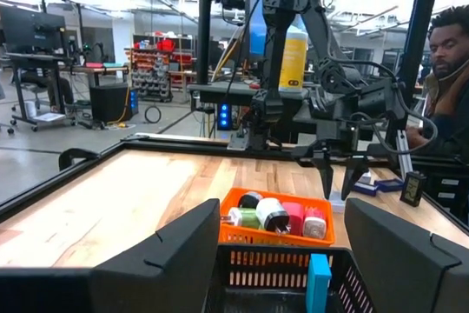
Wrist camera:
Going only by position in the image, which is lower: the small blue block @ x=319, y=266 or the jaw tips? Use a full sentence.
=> In the image, the small blue block @ x=319, y=266 appears lower than the jaw tips.
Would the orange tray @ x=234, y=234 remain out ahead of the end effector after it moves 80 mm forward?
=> yes
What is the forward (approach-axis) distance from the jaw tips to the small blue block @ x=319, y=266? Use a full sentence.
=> Along where the gripper points, the separation between its tips and the small blue block @ x=319, y=266 is 127 mm.
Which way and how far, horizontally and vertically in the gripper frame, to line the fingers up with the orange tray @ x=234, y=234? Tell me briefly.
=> Shift 40 mm to the left and 144 mm down.
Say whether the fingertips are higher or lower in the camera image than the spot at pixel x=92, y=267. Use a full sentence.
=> The fingertips are higher in the camera image.
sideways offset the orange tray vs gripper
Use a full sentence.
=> The left/right displacement of the orange tray relative to the tool tip is 40 mm to the left.
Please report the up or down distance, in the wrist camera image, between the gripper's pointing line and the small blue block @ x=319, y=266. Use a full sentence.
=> Relative to where the jaws point in the wrist view, the small blue block @ x=319, y=266 is 138 mm down.
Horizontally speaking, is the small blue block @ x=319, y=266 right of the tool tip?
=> yes
